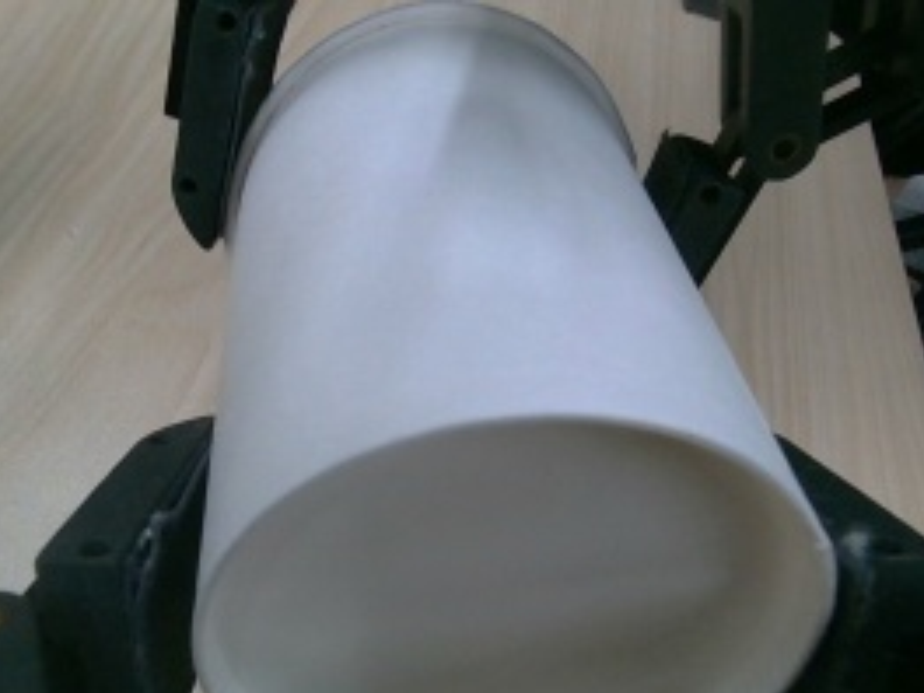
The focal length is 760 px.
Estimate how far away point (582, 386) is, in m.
0.059
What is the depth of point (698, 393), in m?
0.063
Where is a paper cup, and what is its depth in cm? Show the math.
Position in the image: (519, 579)
Edge pixels: (206, 546), (703, 304)
Size in the image = √((703 - 206)² + (546 - 304)²) = 553 px
Real size ≈ 5.2 cm
Distance from the camera = focal length × real size / size in the image = 760 × 5.2 / 553 = 7.1 cm
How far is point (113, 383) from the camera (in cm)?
19.1
